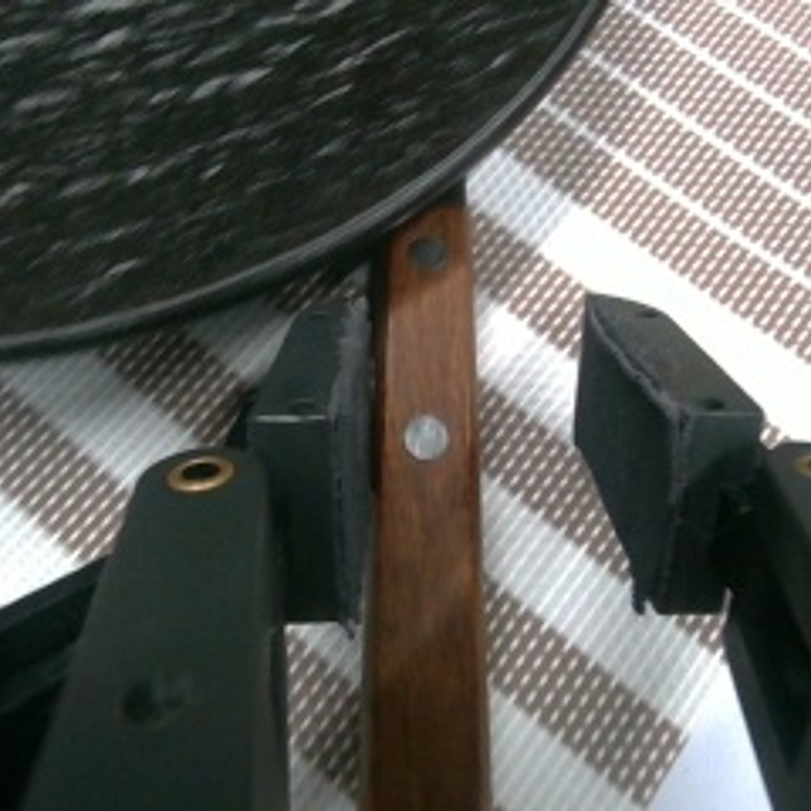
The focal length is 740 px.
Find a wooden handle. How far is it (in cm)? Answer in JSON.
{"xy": [427, 734], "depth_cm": 7.7}
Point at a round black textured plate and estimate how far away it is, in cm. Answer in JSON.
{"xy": [21, 177], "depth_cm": 10.1}
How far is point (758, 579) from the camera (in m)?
0.07
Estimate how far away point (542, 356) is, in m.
0.11
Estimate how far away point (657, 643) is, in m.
0.10
